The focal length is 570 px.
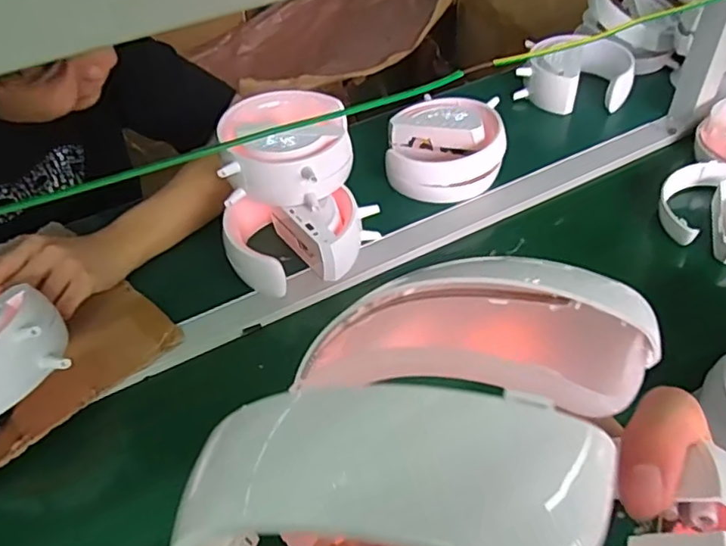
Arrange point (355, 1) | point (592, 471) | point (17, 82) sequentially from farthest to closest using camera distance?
point (355, 1) → point (17, 82) → point (592, 471)

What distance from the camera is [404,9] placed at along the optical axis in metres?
1.516

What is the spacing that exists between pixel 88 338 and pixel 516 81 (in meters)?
0.681

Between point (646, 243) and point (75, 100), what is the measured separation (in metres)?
0.641

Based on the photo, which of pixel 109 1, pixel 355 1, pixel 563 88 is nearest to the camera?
pixel 563 88

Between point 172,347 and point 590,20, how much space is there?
798mm

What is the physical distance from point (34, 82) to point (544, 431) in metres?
0.553

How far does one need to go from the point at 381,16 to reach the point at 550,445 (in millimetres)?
1620

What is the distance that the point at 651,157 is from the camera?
2.583ft

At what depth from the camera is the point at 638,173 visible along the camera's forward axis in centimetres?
76.3

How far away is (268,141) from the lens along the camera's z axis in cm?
62.9

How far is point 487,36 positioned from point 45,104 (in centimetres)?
104.3

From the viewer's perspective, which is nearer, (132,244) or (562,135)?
(132,244)

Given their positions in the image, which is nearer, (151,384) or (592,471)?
(592,471)

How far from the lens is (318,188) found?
637mm

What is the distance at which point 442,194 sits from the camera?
71.4 centimetres

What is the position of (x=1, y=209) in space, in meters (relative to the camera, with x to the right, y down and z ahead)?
(-0.449, -0.075, 0.745)

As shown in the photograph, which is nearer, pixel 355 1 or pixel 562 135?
pixel 562 135

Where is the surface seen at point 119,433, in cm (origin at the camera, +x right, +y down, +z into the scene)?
(-28.5, 19.1, 66.6)

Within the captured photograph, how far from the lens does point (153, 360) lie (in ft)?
1.876

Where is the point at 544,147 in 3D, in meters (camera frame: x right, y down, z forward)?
(0.278, -0.187, 0.883)

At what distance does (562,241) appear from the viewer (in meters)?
0.710

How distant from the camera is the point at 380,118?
0.764 meters
